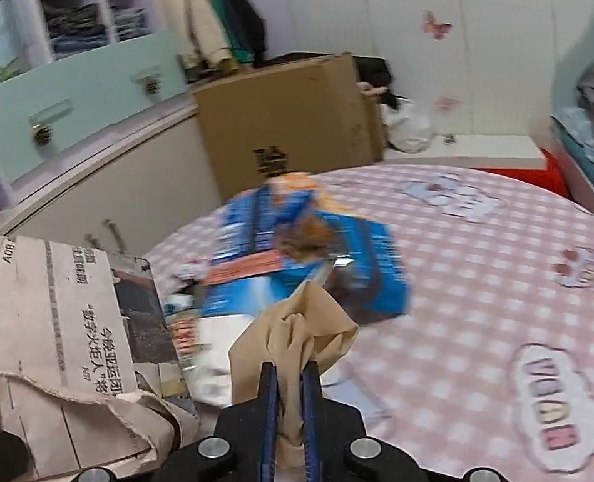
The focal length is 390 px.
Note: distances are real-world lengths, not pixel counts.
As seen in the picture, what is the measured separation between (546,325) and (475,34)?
1560 mm

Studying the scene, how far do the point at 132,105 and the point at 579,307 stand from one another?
3.899 ft

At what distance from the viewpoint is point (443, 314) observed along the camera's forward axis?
27.3cm

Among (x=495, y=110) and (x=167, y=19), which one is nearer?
(x=167, y=19)

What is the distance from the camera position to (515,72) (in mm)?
1354

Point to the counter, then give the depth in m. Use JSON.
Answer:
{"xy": [152, 167], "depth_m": 1.035}

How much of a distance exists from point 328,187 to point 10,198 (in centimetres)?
74.9

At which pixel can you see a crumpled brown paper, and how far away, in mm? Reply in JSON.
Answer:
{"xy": [300, 329], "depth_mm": 126}

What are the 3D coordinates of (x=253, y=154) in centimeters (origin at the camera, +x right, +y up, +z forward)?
(-13.4, 27.3, 119.0)

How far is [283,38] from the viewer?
1.560 meters

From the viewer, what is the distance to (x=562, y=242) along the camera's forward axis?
0.308 metres

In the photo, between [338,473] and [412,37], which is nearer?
[338,473]

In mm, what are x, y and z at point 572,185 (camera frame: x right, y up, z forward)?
(1050, 236, 1191)

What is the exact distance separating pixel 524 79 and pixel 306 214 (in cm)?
161.2

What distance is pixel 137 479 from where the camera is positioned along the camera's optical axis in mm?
65

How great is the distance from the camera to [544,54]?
125.3 cm

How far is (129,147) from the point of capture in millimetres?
956

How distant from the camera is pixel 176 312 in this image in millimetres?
324

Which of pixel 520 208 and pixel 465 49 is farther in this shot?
pixel 465 49
